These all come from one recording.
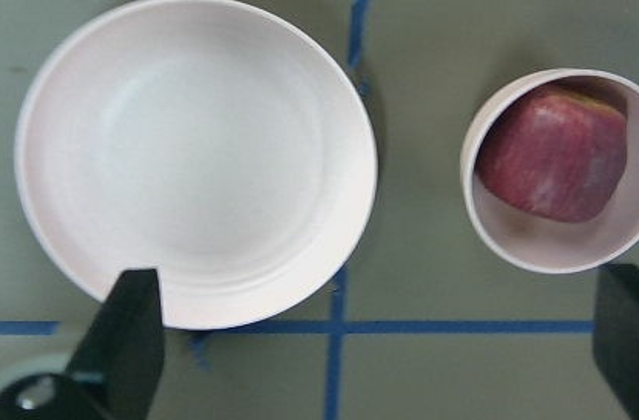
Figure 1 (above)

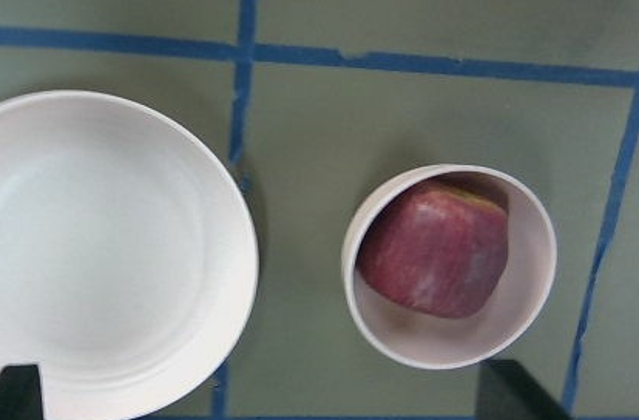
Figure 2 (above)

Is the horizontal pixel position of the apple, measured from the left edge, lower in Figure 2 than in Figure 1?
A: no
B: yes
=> B
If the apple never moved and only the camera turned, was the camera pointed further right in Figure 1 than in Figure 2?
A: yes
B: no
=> B
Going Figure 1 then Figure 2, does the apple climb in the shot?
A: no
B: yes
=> A
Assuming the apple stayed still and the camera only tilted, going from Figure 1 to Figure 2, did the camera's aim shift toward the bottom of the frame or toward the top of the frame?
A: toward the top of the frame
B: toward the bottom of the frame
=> A
